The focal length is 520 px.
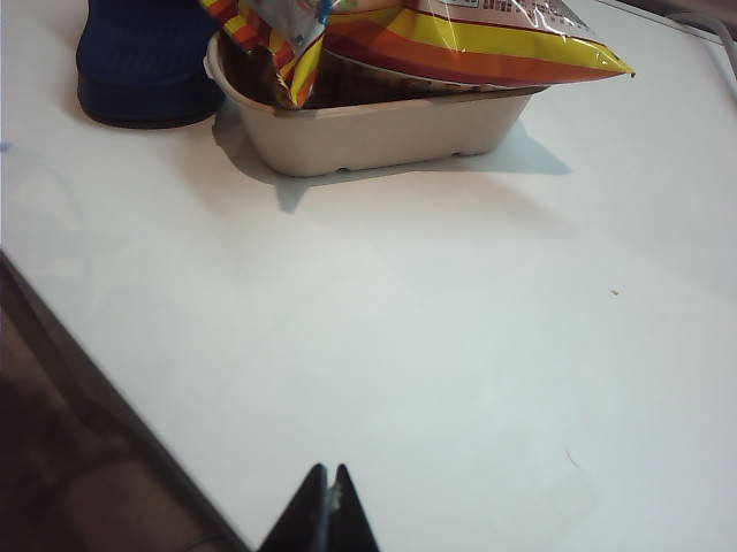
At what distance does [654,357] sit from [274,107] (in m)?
0.199

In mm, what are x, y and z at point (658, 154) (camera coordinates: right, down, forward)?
(178, -76, 332)

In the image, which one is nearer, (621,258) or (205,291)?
(205,291)

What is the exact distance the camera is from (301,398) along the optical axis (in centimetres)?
19.5

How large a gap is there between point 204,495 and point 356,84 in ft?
0.644

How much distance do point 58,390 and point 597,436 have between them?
1.039 meters

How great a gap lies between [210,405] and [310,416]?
36 mm

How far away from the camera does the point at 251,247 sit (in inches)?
9.73

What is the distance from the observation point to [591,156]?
32.4cm

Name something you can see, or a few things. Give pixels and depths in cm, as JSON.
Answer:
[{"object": "box", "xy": [369, 131], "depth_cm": 26.3}]

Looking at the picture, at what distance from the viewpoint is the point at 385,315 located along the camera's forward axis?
22.5 centimetres

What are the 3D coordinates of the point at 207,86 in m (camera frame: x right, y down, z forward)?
(-0.099, -0.111, 0.312)

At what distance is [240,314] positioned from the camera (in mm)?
220

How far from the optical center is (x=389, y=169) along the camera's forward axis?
0.299 meters

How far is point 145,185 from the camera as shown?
27.2cm

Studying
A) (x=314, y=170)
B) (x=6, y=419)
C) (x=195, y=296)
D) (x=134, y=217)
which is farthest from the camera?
(x=6, y=419)

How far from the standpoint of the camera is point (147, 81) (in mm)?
300

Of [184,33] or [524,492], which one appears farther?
[184,33]
